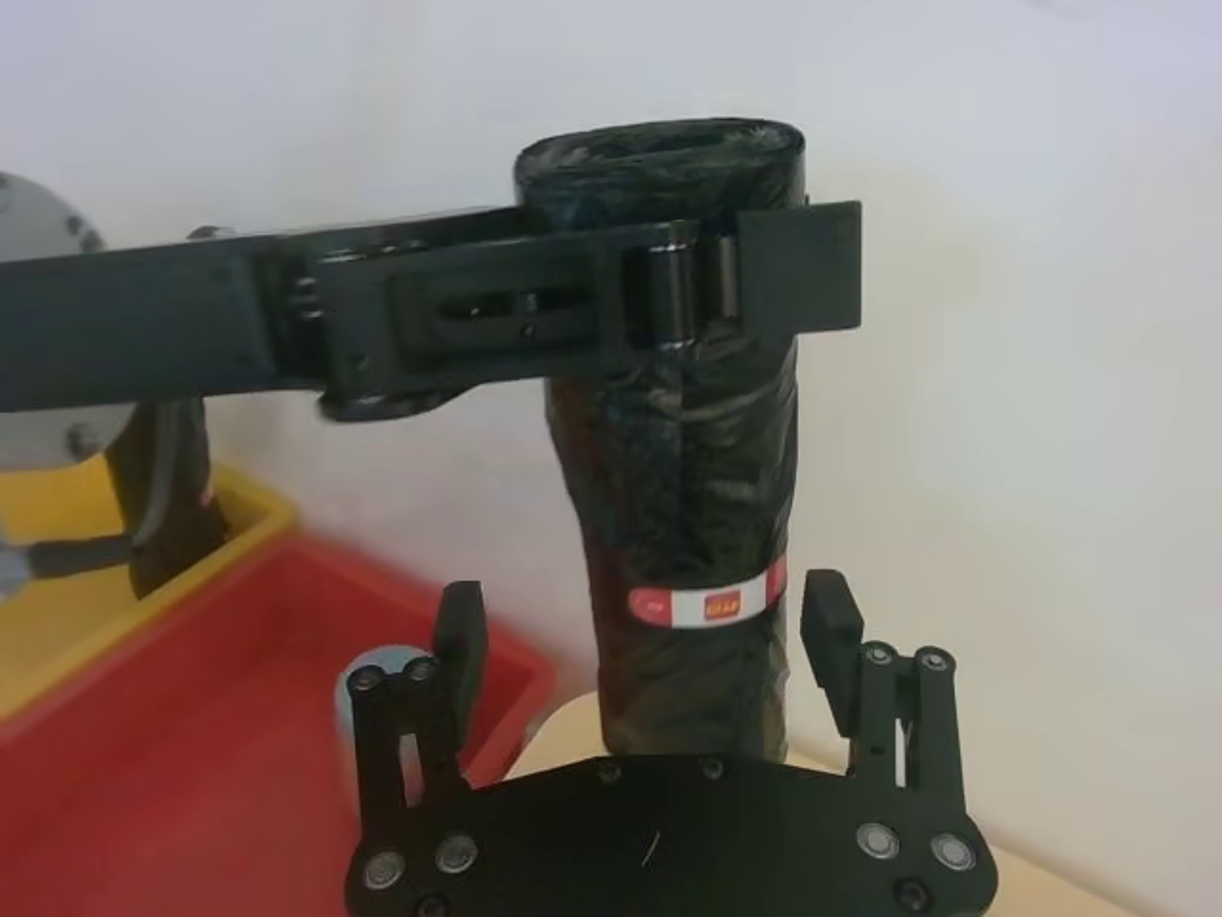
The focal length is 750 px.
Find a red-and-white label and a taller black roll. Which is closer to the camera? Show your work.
Red-and-white label: pixel (684, 610), depth ≈ 15.2 cm
Taller black roll: pixel (676, 453), depth ≈ 13.0 cm
Comparison: 13.0 < 15.2
Answer: taller black roll
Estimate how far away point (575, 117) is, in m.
0.281
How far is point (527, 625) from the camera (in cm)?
41.5
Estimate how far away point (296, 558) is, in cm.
41.7
